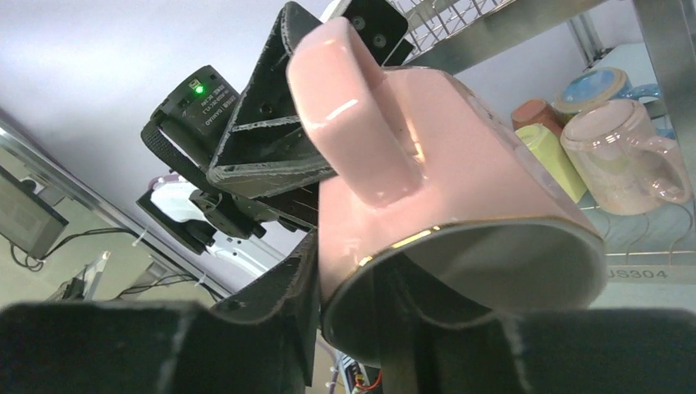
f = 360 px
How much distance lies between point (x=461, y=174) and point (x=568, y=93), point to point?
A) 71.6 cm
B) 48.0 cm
B)
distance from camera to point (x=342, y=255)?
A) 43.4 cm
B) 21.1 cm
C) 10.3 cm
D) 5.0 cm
C)
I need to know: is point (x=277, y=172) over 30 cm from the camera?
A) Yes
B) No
B)
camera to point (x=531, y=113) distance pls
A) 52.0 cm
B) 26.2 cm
A)
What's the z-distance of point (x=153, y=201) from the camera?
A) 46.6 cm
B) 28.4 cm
A)
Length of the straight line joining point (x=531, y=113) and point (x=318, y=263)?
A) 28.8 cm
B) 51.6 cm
B)
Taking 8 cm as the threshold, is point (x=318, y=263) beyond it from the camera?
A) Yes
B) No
A)
